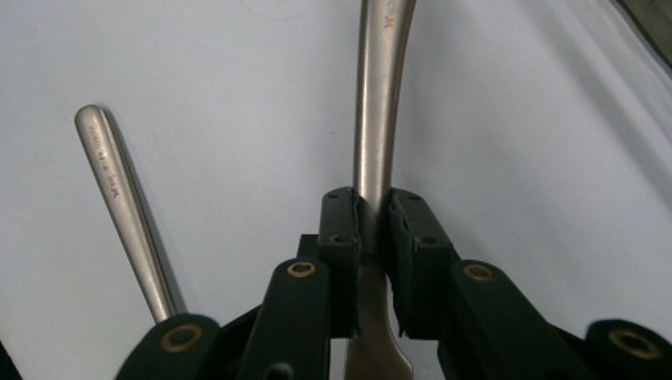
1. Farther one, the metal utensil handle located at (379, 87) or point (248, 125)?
point (248, 125)
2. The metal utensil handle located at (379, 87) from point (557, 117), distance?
0.084 metres
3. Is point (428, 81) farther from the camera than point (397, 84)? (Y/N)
Y
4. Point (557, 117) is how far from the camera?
0.128 metres
